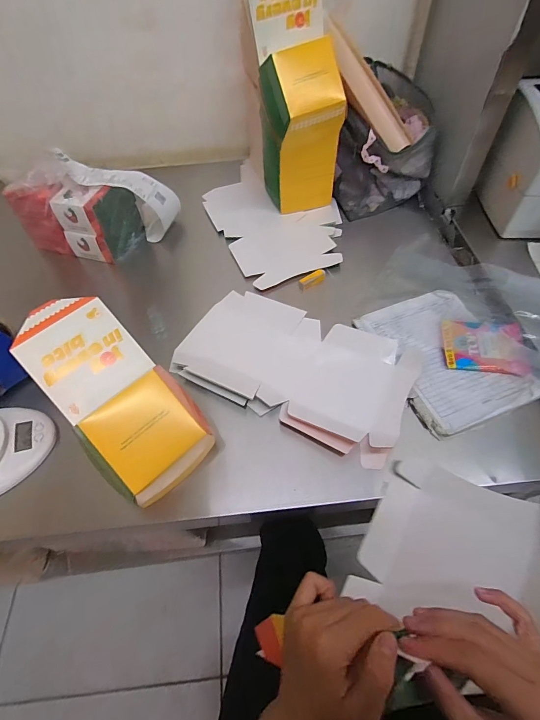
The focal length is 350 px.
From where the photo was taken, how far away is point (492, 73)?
0.520 m

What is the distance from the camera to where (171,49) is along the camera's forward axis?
0.675 m

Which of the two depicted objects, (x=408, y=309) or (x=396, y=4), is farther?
(x=396, y=4)

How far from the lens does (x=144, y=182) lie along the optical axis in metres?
0.625

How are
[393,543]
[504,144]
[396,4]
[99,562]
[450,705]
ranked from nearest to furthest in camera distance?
[450,705] → [393,543] → [504,144] → [396,4] → [99,562]

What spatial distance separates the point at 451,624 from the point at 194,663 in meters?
1.005

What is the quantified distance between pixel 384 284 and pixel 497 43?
36.2 cm

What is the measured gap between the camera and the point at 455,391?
1.521 ft

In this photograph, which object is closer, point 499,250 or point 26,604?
point 499,250

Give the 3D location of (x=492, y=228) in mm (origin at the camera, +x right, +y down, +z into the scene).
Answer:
(397, -234, 630)

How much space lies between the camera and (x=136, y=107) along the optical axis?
747mm

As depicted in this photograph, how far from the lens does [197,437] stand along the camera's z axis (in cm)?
36.7

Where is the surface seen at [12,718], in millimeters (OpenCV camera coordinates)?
(-659, 918, 905)

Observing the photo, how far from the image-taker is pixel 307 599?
0.281 m

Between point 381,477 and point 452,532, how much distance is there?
0.086 m

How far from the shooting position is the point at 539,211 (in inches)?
21.32

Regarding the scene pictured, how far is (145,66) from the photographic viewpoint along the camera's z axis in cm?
69.6

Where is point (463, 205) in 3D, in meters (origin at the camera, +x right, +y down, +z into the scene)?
(0.373, -0.299, 0.682)

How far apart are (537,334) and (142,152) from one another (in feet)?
2.813

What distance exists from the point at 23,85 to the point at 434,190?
33.67 inches

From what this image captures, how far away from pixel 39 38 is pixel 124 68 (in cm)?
15.6

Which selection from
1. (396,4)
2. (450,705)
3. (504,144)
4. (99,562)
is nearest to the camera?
(450,705)

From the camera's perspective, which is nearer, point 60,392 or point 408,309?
point 60,392
